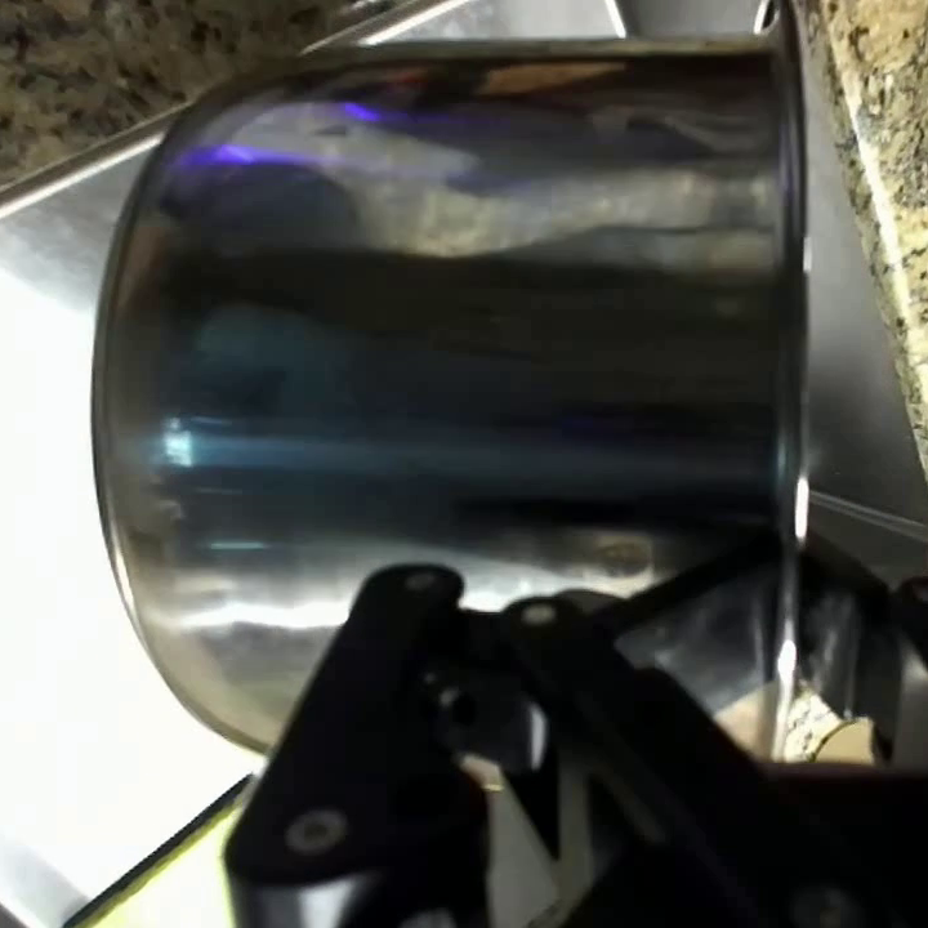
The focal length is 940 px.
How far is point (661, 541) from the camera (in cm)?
14.2
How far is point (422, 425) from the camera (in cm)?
14.3
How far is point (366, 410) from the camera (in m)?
0.14
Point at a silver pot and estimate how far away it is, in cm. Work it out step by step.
Position in the image: (453, 333)
Endpoints: (93, 407), (800, 376)
Span in pixels = sqrt((800 - 93)^2 + (407 - 376)^2) = 708 px
Actual span: about 11.1 cm
Depth = focal length * actual span / span in pixels = 940 * 11.1 / 708 = 14.7 cm
